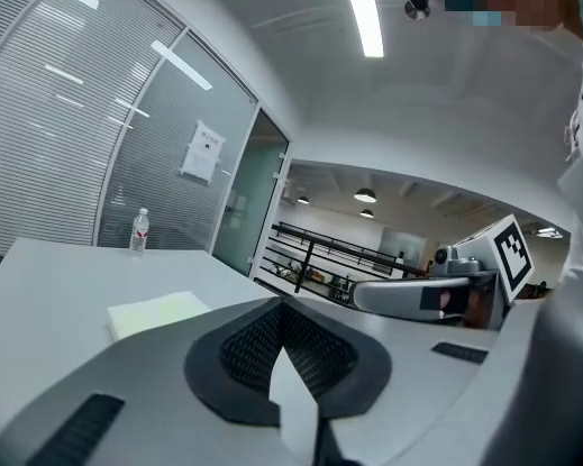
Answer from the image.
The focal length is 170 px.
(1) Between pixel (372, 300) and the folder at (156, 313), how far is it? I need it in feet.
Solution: ~1.4 feet
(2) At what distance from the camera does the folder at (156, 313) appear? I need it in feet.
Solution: ~1.0 feet
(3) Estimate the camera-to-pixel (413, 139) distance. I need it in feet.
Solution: ~6.0 feet
